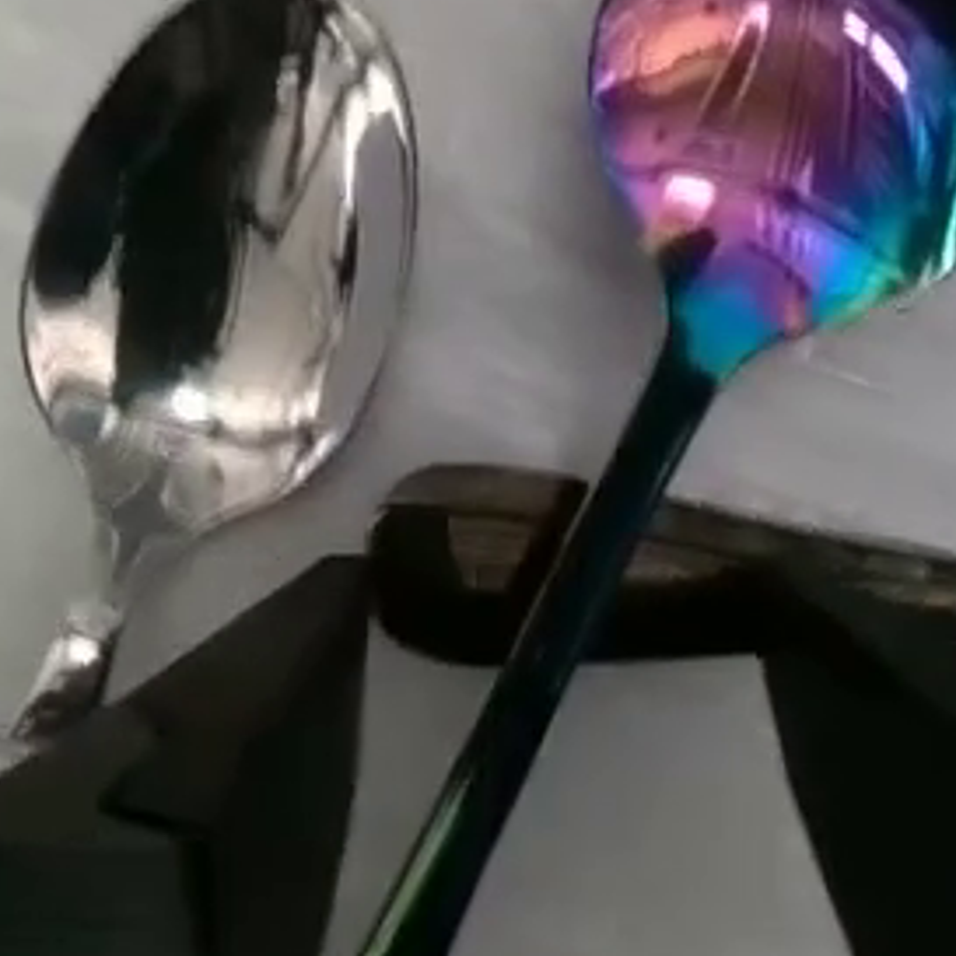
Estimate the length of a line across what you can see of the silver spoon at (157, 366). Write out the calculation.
Physical size ≈ 3.2 cm
Endpoints: (22, 359), (376, 378)
Apparent size = sqrt((376 - 22)^2 + (378 - 359)^2) = 355 px
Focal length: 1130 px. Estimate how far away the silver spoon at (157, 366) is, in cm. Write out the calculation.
Depth = focal length * physical size / apparent size = 1130 * 3.2 / 355 = 10.2 cm
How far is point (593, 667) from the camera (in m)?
0.110
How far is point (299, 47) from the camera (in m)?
0.104
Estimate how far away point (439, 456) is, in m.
0.110
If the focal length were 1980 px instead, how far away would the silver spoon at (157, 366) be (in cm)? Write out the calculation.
Depth = focal length * physical size / apparent size = 1980 * 3.2 / 355 = 17.8 cm
